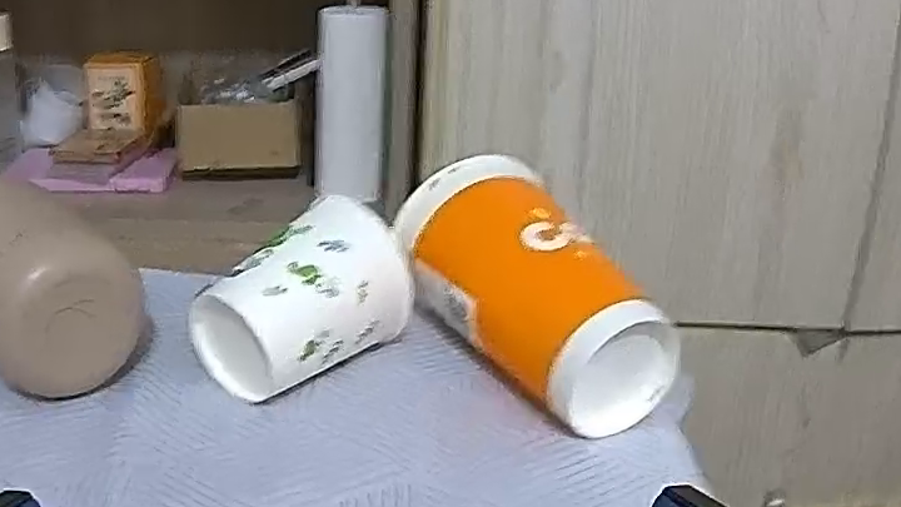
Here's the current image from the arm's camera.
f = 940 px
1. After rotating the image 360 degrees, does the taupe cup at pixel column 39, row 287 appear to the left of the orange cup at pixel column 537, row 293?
Yes.
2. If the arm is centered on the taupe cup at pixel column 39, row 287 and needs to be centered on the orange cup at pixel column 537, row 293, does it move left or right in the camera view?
Right.
